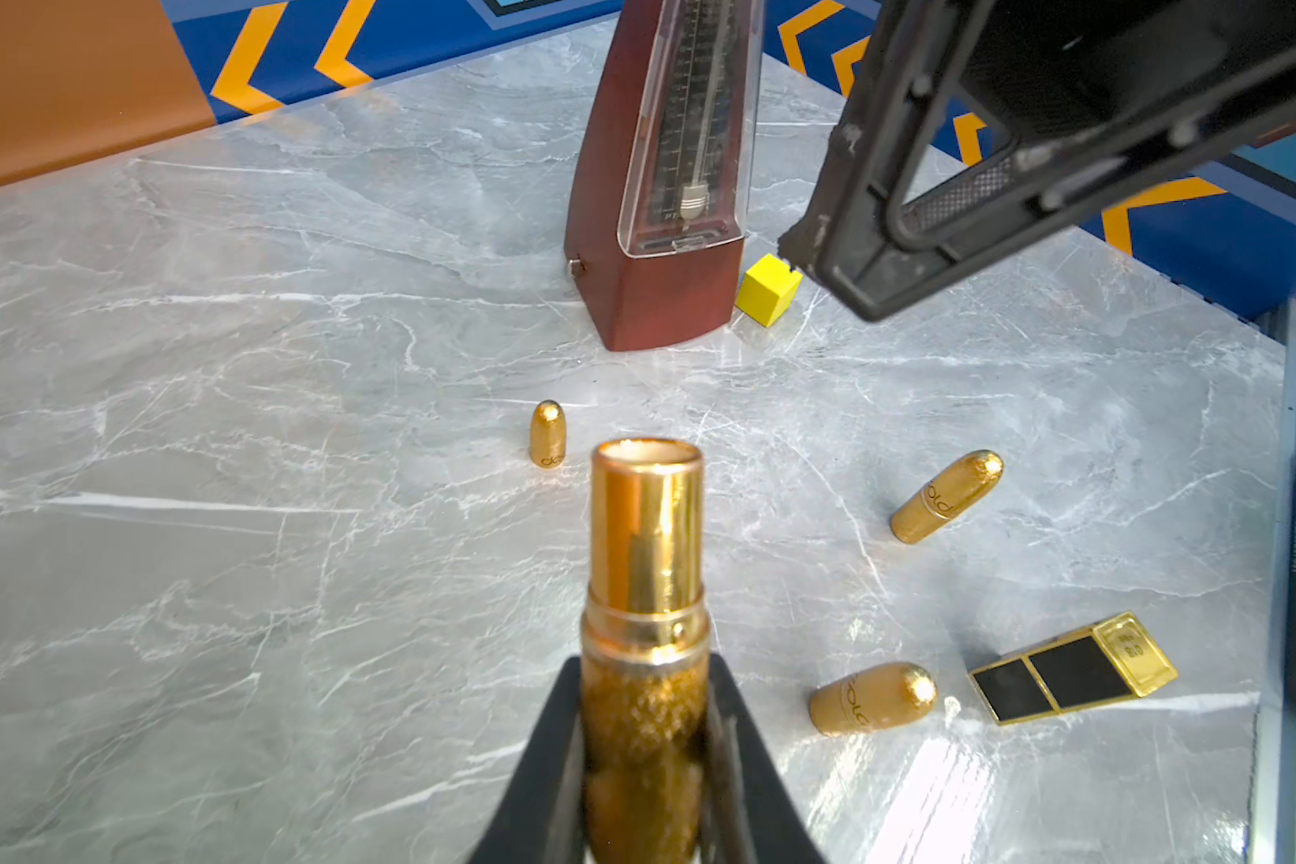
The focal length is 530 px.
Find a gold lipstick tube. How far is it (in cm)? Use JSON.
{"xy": [646, 573], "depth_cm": 7.1}
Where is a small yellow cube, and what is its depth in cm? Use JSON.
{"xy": [766, 292], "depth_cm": 35.2}
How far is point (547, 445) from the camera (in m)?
0.271
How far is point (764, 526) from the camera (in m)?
0.284
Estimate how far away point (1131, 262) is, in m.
0.489
